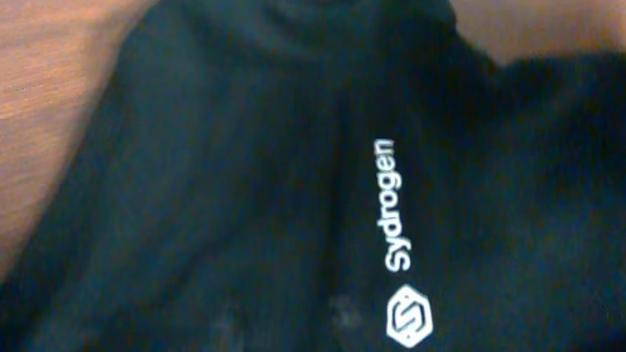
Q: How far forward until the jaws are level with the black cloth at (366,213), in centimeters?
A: The gripper's remaining advance to be level with the black cloth at (366,213) is 9.5 centimeters.
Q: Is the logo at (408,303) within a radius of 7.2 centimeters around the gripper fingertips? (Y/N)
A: N.
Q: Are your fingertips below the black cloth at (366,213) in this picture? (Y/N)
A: Y.
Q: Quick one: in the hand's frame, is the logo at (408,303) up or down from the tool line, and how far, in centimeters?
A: For the arm to point straight at the logo at (408,303), its up/down shift in gripper coordinates is 6.1 centimeters down.
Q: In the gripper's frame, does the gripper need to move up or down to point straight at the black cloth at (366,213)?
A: To aim directly at the black cloth at (366,213), the end effector must shift, in its own frame, down.
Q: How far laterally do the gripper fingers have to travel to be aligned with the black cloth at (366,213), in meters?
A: Taken left-right from the claw, the black cloth at (366,213) is located 0.038 meters right.
